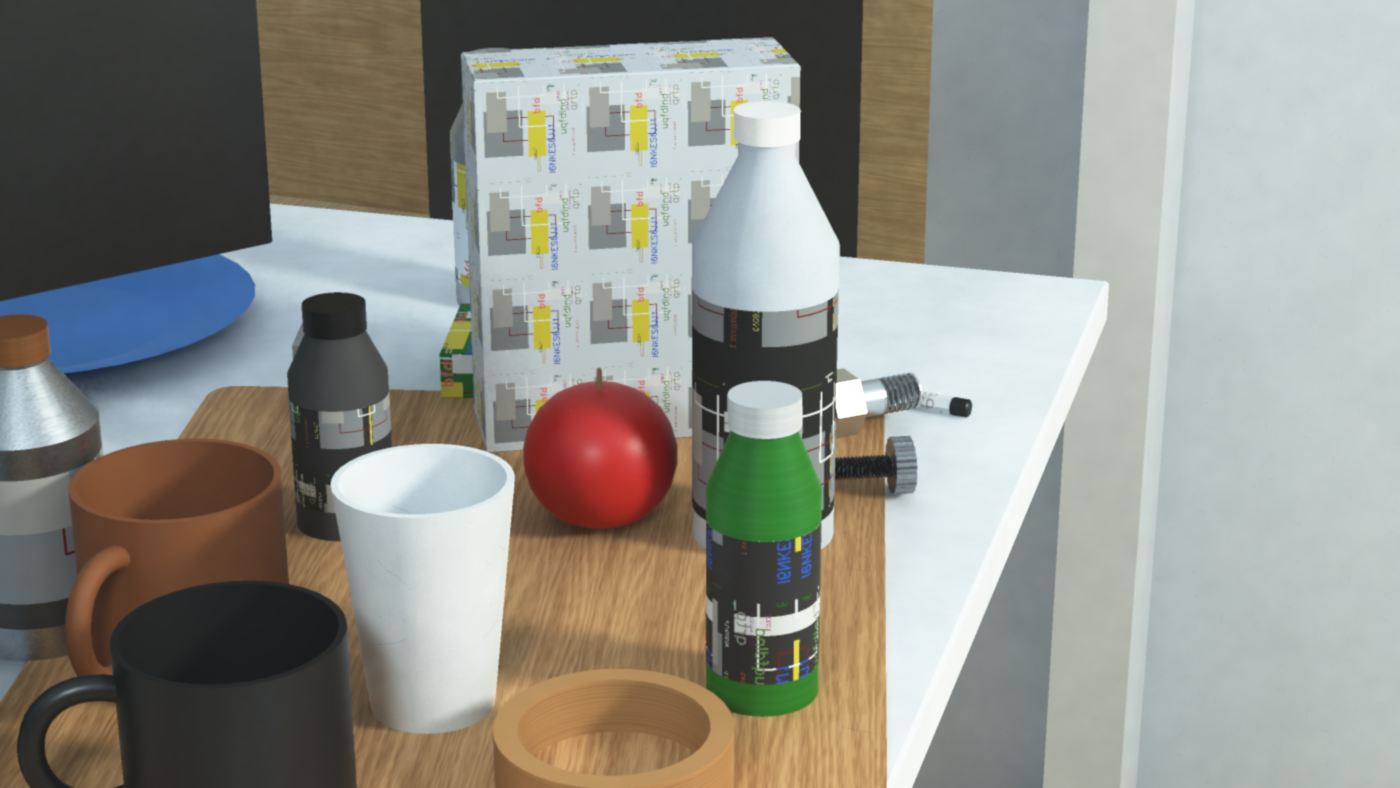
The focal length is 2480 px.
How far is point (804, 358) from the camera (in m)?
1.129
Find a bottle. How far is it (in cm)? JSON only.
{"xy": [763, 557], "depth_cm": 99.8}
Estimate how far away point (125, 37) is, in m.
1.202
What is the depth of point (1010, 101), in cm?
224.2
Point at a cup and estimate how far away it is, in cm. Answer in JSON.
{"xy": [427, 579], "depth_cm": 97.8}
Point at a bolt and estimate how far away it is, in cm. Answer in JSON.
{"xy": [872, 398], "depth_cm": 130.2}
